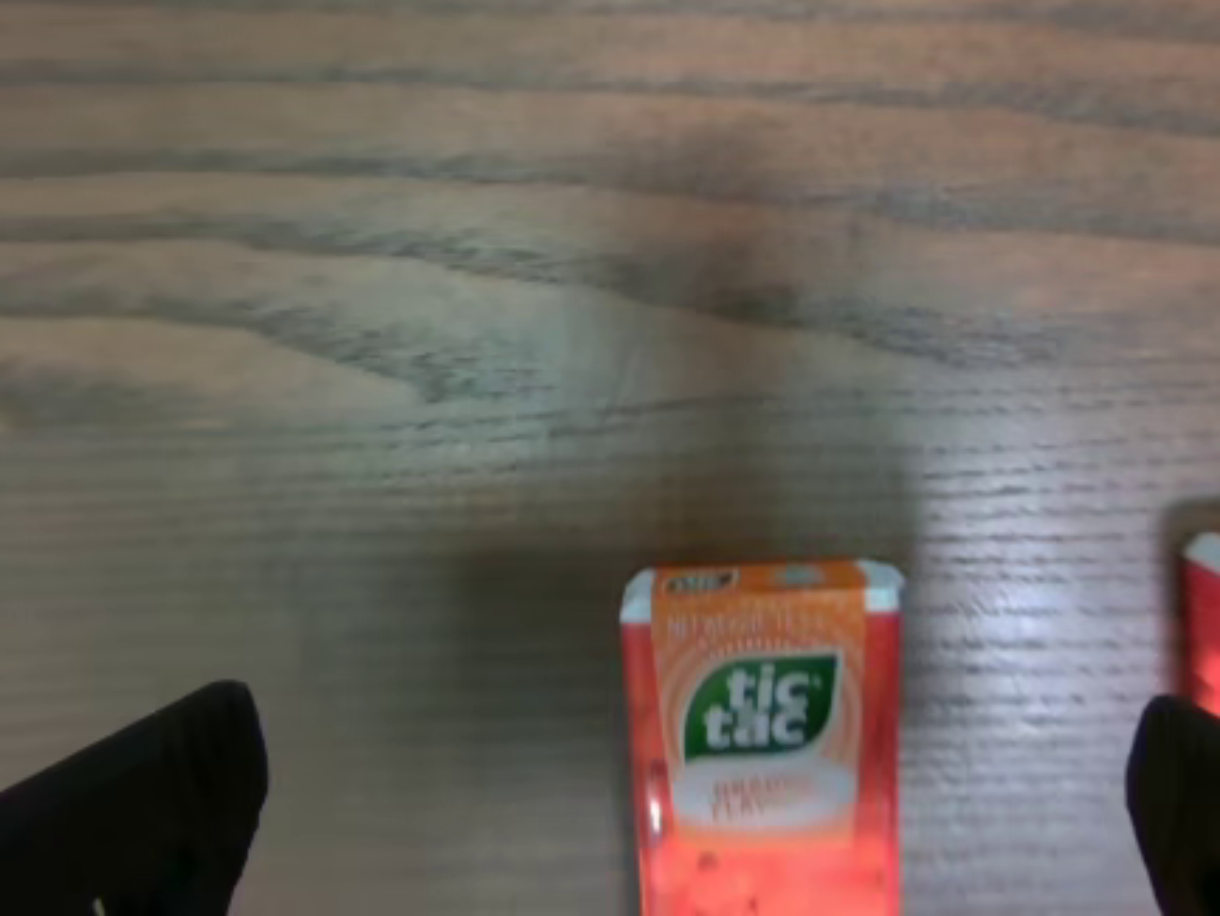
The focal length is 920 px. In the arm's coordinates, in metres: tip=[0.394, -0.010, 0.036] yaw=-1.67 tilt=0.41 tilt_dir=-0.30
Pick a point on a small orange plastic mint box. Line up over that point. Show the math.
Small orange plastic mint box: at (756, 638)
Spot straight below the gripper: (673, 661)
Offset right in the image ≈ 0.011 m
Offset up in the image ≈ 0.004 m
Image right, in the arm's axes = (cos(yaw), sin(yaw)) = (cos(-1.67), sin(-1.67)) = (-0.099, -0.995)
Image up, in the arm's axes = (-sin(yaw), cos(yaw)) = (0.995, -0.099)
Move = offset right × image right + offset up × image up = 0.011 × (-0.099, -0.995) + 0.004 × (0.995, -0.099) = (0.003, -0.011) m
Target = tip + move = (0.394, -0.010) + (0.003, -0.011) = (0.397, -0.021) m
Distance to move = √(0.003² + (-0.011)²) = 0.011 m
Lined up already (within 0.02 m)? 0.011 < 0.02, so yes
